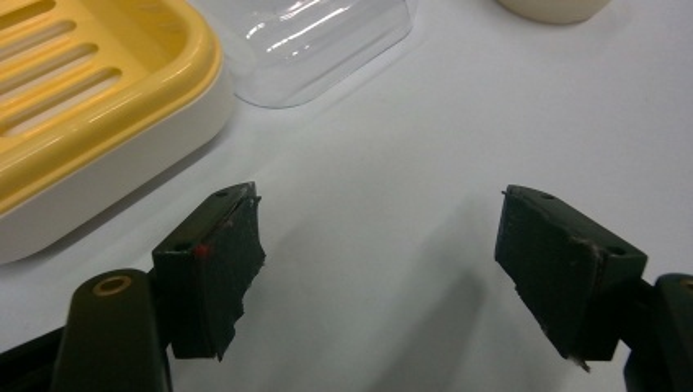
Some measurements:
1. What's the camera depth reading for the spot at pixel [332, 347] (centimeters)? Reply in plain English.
Close to 10.2 centimeters.
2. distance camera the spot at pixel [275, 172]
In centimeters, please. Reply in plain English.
Depth: 12.7 centimeters.
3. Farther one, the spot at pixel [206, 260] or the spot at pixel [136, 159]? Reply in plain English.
Looks like the spot at pixel [136, 159].
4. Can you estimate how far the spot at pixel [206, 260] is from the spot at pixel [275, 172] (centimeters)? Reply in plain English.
It comes to 6.4 centimeters.
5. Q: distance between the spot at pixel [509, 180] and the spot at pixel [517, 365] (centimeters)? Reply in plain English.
Roughly 6.2 centimeters.
